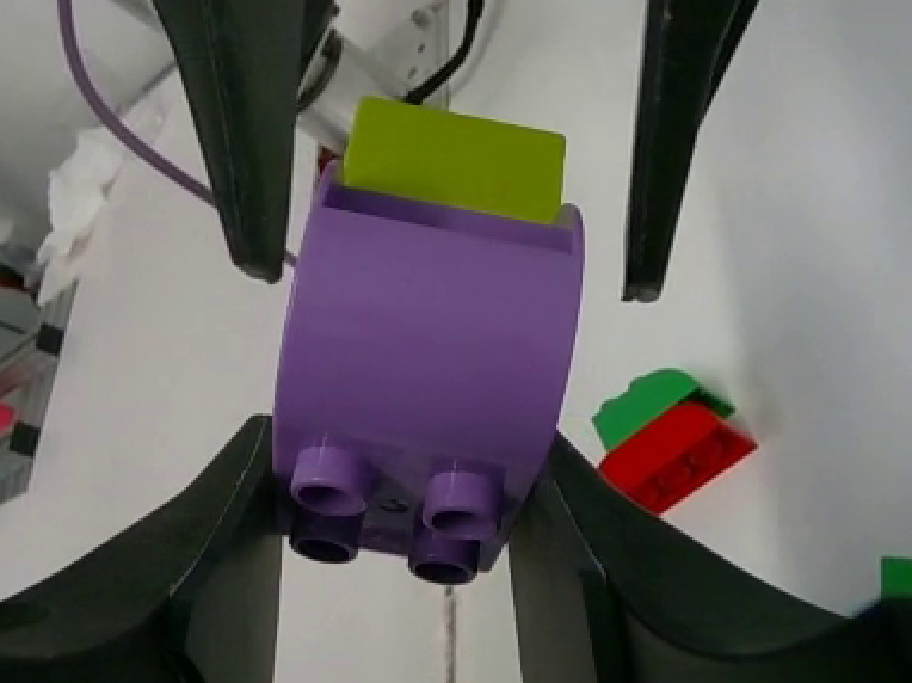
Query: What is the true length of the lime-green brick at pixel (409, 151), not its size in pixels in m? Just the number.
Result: 0.031
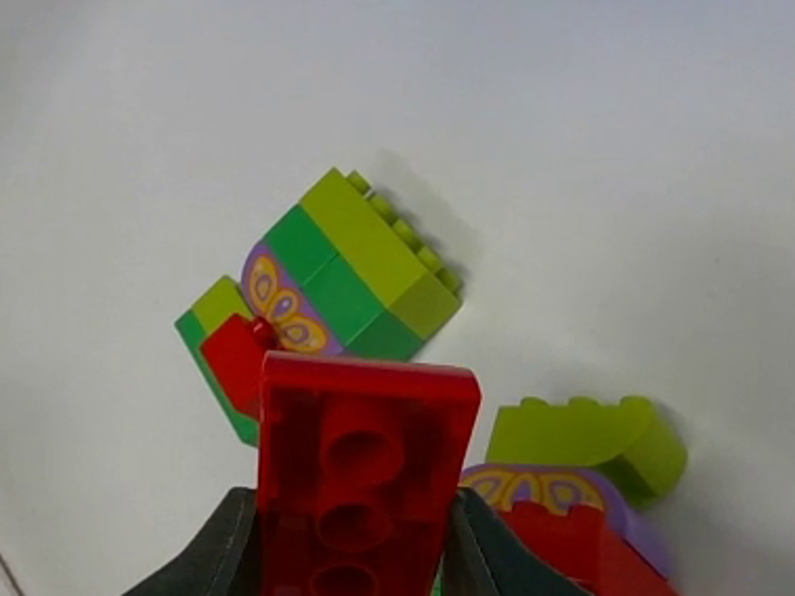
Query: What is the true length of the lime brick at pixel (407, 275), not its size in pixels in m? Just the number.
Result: 0.069
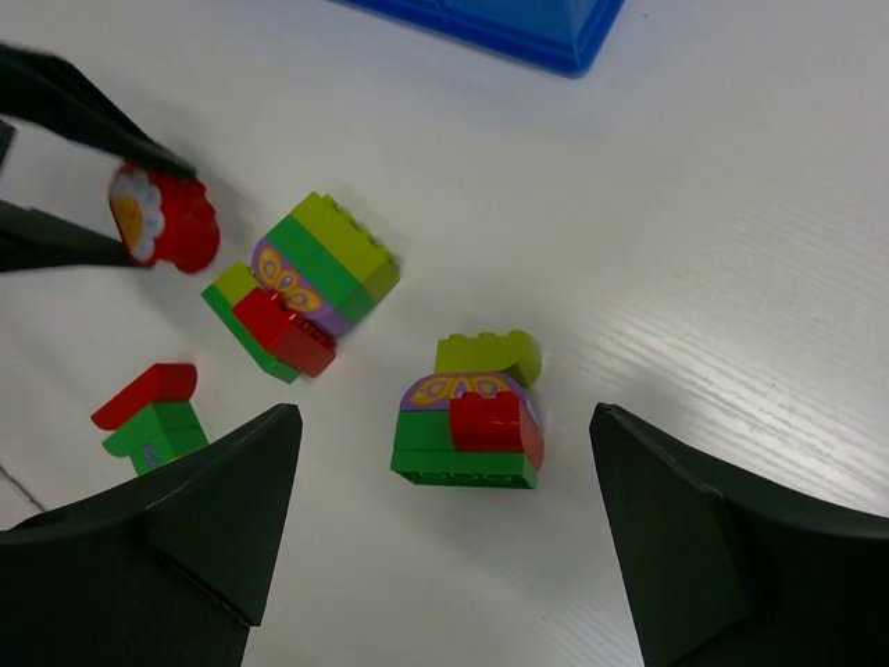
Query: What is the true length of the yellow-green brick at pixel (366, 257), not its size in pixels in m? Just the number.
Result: 0.069
